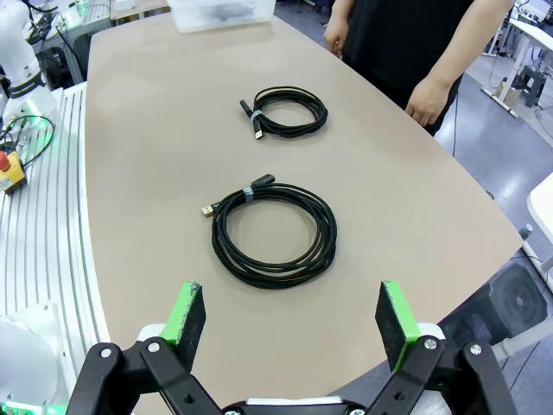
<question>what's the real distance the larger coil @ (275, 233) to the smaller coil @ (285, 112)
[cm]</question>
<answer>25.8cm</answer>
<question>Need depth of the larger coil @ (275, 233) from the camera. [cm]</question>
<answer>39.2cm</answer>
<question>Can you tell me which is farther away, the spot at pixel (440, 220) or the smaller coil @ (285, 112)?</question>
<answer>the smaller coil @ (285, 112)</answer>
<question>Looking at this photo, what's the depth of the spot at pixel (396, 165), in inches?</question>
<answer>18.8in</answer>
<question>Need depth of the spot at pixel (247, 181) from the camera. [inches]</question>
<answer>17.4in</answer>
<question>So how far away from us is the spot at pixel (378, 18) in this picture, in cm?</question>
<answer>66.3cm</answer>
